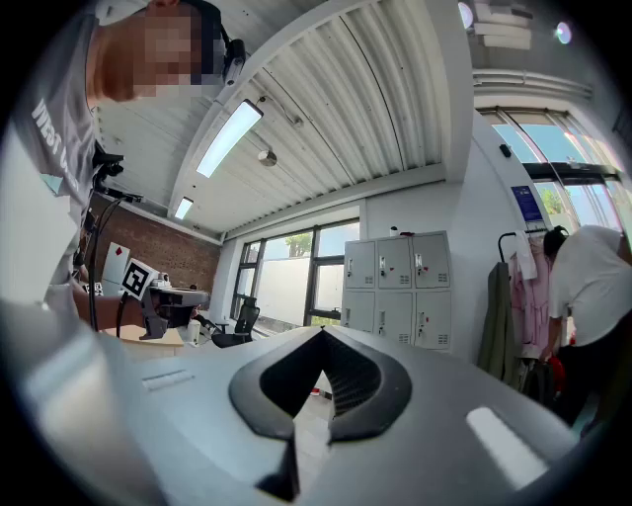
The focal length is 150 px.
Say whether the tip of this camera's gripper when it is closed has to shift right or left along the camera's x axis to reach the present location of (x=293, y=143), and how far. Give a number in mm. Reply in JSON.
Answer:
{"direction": "left", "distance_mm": 266}

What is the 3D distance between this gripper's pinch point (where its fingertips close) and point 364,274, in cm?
123.4

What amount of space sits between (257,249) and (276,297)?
157.9 cm

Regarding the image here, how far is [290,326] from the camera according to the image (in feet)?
8.333

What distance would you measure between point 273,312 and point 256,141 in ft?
9.802

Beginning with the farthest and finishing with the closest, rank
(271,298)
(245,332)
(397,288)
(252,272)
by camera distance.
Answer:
1. (252,272)
2. (271,298)
3. (245,332)
4. (397,288)

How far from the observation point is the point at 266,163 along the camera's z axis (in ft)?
4.450

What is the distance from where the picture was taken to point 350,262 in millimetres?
1366

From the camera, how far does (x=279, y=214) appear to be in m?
2.959

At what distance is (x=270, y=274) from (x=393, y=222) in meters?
2.747

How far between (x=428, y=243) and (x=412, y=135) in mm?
1216

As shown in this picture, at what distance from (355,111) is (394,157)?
2.487 feet

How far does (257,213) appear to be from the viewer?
127.66 inches

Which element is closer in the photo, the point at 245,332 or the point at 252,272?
the point at 245,332

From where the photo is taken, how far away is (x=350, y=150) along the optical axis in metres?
1.582

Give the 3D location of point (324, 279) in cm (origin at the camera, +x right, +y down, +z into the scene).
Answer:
(12.1, 50.4, 242.2)

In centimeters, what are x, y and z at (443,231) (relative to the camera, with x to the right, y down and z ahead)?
(101.3, -13.4, 98.1)

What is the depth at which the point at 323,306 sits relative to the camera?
7.463 feet

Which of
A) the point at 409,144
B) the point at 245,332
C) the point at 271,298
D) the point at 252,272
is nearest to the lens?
the point at 409,144

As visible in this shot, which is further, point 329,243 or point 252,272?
point 252,272

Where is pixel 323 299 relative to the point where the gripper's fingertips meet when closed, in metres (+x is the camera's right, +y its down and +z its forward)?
(0.109, 0.769, 2.206)

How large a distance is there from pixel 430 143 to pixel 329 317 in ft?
8.668

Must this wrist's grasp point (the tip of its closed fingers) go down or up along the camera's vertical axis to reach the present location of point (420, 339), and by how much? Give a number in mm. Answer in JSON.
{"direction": "down", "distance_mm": 597}

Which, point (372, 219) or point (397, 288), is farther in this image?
point (372, 219)

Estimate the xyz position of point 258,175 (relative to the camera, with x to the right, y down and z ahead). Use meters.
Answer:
(-0.901, -1.122, 2.075)

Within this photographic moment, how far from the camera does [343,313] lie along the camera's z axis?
1.239 m

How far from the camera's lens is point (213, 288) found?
4301 mm
